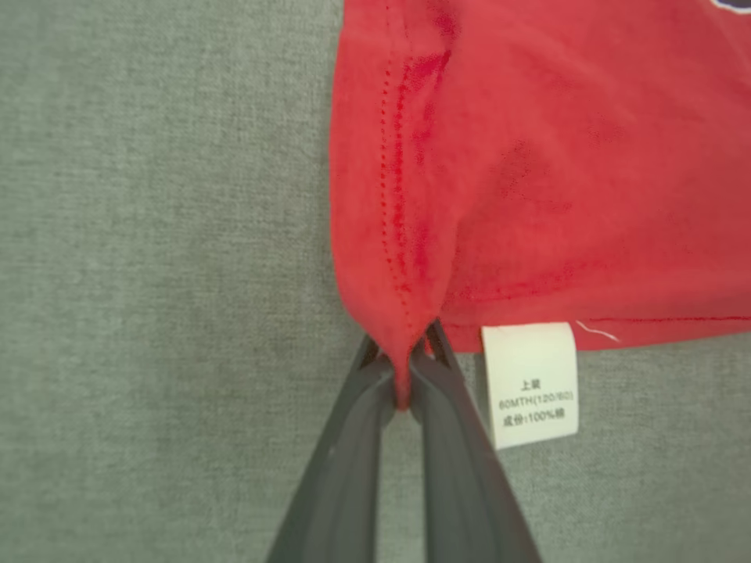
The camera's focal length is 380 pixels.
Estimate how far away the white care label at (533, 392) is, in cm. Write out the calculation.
Physical span: about 3.1 cm
Edge pixels: (527, 324), (538, 440)
Span in pixels = sqrt((538 - 527)^2 + (440 - 324)^2) = 117 px
Depth = focal length * physical span / span in pixels = 380 * 3.1 / 117 = 10.1 cm
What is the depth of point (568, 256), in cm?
11.0
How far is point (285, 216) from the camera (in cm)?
9.4
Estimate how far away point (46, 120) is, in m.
0.087
